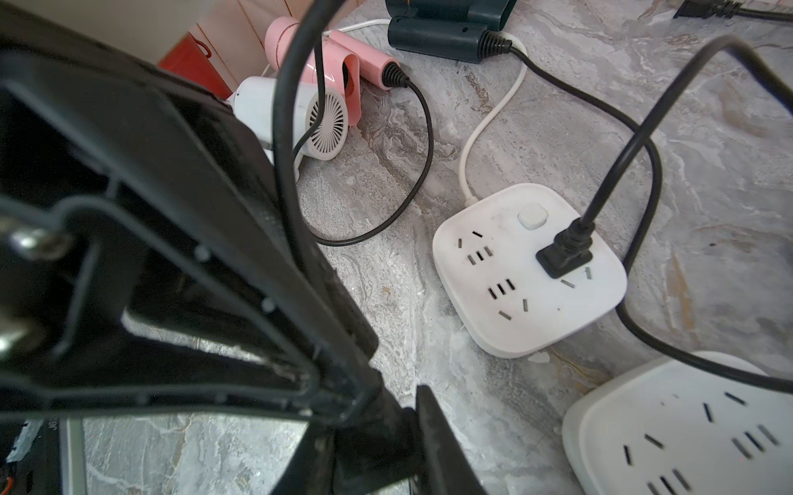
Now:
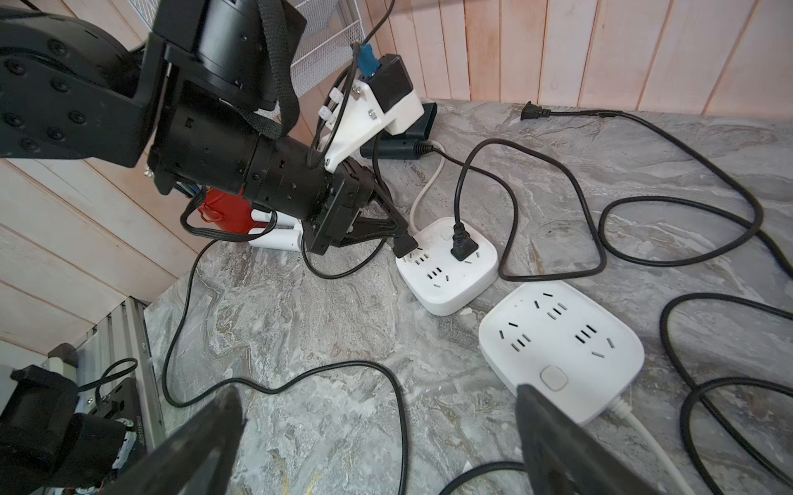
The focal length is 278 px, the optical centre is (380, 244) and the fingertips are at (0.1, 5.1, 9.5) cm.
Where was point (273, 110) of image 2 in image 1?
out of view
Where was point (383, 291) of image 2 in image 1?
[403, 283]
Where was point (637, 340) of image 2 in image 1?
out of view
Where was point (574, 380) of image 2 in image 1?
out of view
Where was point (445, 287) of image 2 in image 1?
[520, 322]
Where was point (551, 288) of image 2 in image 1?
[743, 388]
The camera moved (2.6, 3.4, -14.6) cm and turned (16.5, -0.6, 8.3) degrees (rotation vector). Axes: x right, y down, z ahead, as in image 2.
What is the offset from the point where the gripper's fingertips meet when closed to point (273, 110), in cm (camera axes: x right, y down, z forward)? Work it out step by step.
In image 1: out of view, so can't triangulate
Depth ≈ 18.8 cm
Right of the camera ≈ -7.2 cm
Down from the camera ≈ -8.4 cm
From the fingertips = (right, down, depth) - fingertips = (-7.2, -8.4, 18.8) - (0.1, 5.1, 9.5) = (-7.3, -13.5, 9.3) cm
Is that point where the fingertips would close? no
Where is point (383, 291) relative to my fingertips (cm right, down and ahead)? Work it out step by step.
In image 1: (403, 283)
Lens distortion: small
Without the rotation = (403, 283) rotated by (-16.5, 0.6, -8.3) degrees = (420, 366)
Parallax in y = 366 - 291 = 75 px
Pixels from centre = 366 - 244 = 122 px
Depth = (focal length * move down - pixels from centre * move ahead) / parallax = (278 * 3.4 - 122 * (-14.6)) / 75 = (945.2 - (-1781.2)) / 75 = 2726.4 / 75 = 36.4 cm
Right of the camera ≈ 0.4 cm
Down from the camera ≈ 5.7 cm
From the fingertips = (right, down, depth) - fingertips = (0.4, 5.7, 36.4) - (0.1, 5.1, 9.5) = (0.3, 0.6, 26.9) cm
Is that point where the fingertips would close? no
